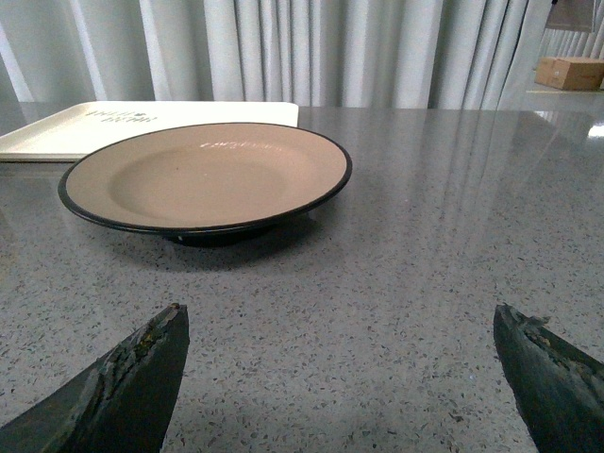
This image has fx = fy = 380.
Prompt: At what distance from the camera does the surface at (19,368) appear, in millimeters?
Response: 188 millimeters

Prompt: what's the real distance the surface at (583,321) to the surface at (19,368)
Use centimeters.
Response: 31.2 centimeters

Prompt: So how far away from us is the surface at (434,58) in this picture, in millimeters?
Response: 671 millimeters

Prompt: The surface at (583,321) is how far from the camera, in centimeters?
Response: 22.0 centimeters

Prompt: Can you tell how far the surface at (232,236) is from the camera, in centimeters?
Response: 29.8 centimeters

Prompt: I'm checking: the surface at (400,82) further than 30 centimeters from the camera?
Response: yes

